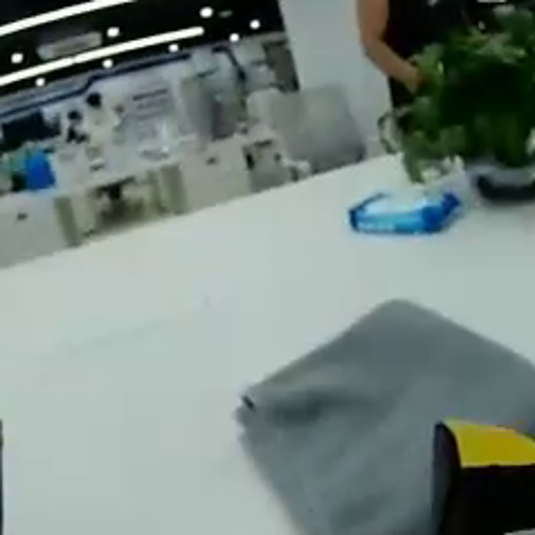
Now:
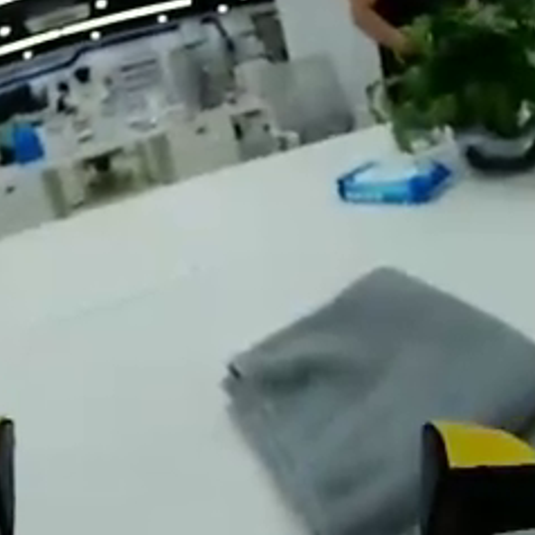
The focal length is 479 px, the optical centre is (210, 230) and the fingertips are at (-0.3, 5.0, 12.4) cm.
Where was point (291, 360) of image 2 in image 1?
[303, 392]
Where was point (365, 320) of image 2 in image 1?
[376, 352]
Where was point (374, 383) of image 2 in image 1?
[385, 414]
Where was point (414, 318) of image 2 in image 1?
[426, 349]
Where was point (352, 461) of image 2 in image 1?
[364, 491]
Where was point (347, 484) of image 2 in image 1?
[359, 513]
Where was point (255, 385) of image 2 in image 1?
[267, 416]
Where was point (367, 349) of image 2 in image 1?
[378, 381]
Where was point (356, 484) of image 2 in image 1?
[368, 513]
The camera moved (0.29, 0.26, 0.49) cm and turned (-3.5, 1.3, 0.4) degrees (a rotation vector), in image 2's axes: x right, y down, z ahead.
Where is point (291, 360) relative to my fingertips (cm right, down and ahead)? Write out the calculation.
Match in image 1: (303, 392)
Lens distortion: small
Without the rotation = (303, 392) rotated by (3.5, -1.3, -0.4) degrees = (291, 359)
Disparity in y = 359 - 360 = -1 px, too small to triangulate
Estimated depth ≈ 31.8 cm
Right of the camera ≈ 5.6 cm
Down from the camera ≈ 9.0 cm
Offset = (right, down, depth) - fingertips = (5.6, 9.0, 31.8) - (-0.3, 5.0, 12.4) = (5.9, 4.0, 19.4) cm
Between the fingers? no
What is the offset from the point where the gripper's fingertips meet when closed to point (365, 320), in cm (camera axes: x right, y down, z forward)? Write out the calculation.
Match in image 1: (376, 352)
Lens distortion: too large to triangulate
Estimated depth ≈ 32.9 cm
Right of the camera ≈ 11.2 cm
Down from the camera ≈ 6.5 cm
Offset = (right, down, depth) - fingertips = (11.2, 6.5, 32.9) - (-0.3, 5.0, 12.4) = (11.5, 1.5, 20.5) cm
Between the fingers? no
